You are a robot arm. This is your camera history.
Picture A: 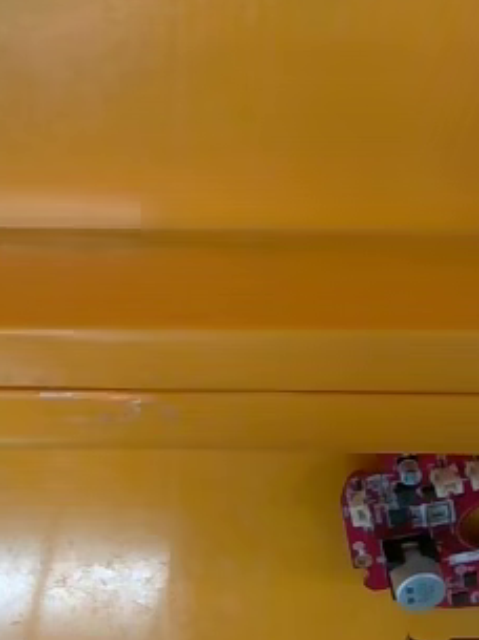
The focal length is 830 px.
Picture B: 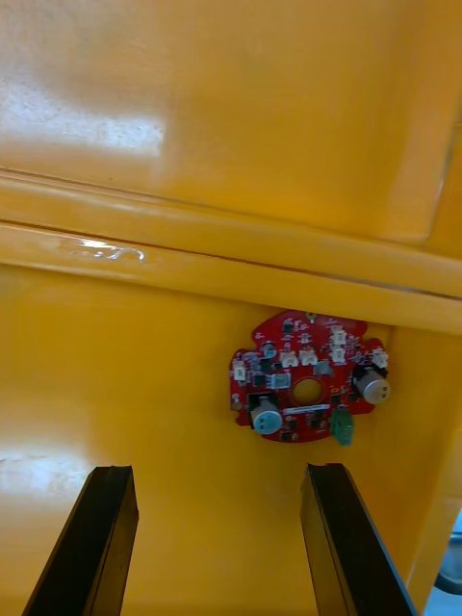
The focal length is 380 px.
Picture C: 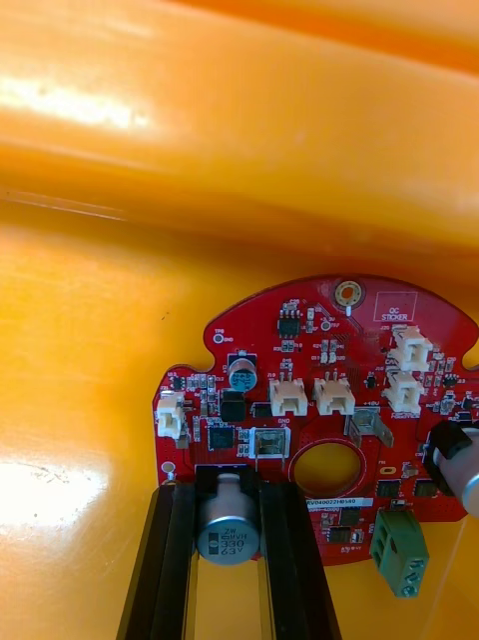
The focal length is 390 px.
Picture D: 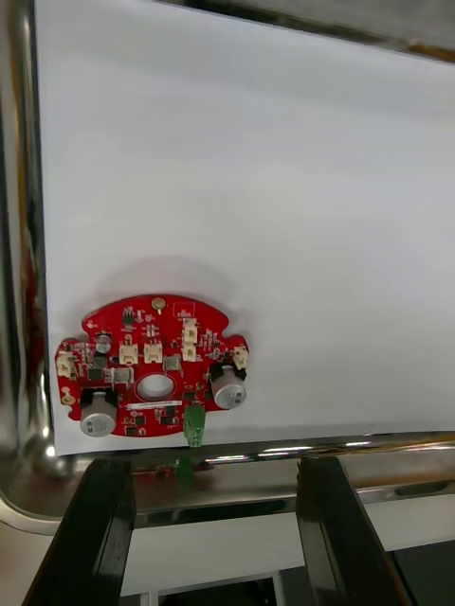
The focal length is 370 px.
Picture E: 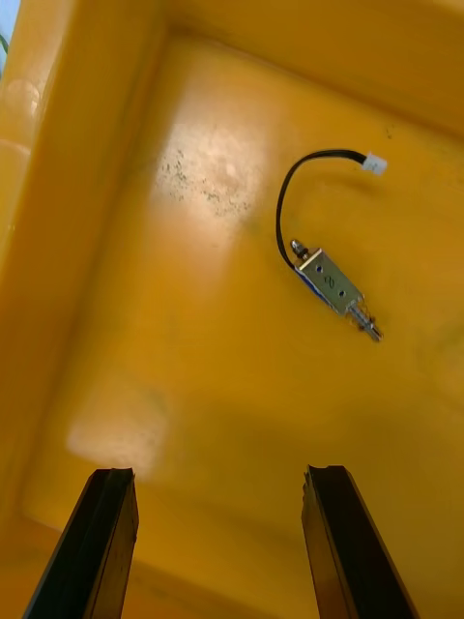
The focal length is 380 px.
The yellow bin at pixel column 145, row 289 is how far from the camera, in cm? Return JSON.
{"value_cm": 19.0}
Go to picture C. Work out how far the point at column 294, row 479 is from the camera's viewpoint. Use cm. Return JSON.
{"value_cm": 11.0}
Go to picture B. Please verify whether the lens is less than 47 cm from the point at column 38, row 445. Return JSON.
{"value": true}
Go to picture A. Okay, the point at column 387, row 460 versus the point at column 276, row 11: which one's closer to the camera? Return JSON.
{"value": "point at column 276, row 11"}
